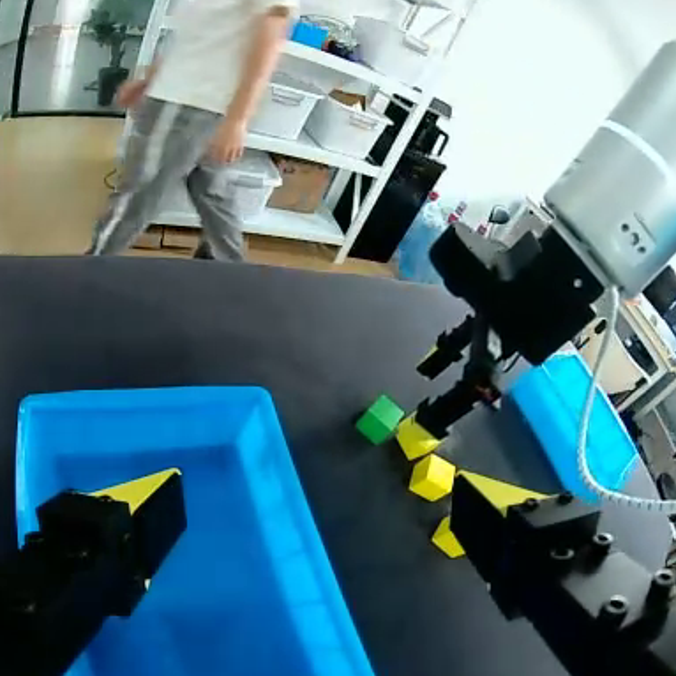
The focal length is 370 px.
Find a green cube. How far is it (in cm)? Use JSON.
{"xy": [383, 413], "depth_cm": 34.2}
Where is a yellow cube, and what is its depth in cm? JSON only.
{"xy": [431, 482], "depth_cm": 30.8}
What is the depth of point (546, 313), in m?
0.210
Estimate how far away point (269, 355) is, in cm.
36.9
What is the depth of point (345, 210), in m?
1.896
